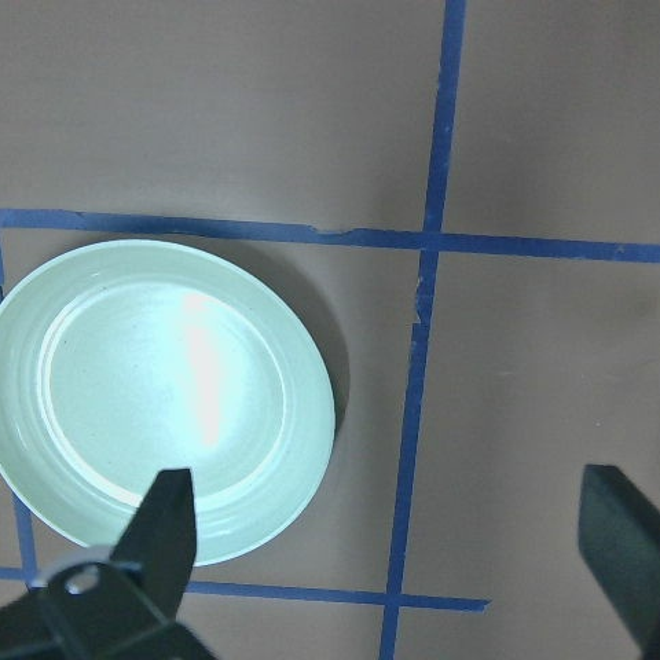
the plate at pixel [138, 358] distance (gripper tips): 9.4 inches
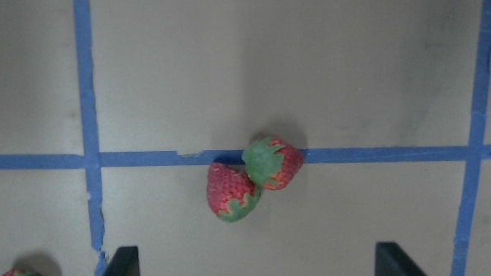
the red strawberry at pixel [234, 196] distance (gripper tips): 2.4 inches
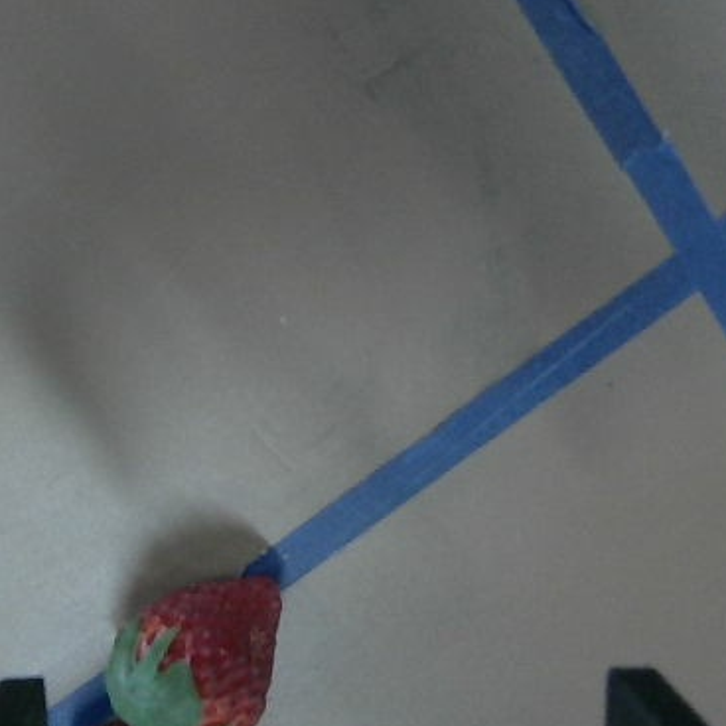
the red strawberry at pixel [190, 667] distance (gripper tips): 1.0 inches
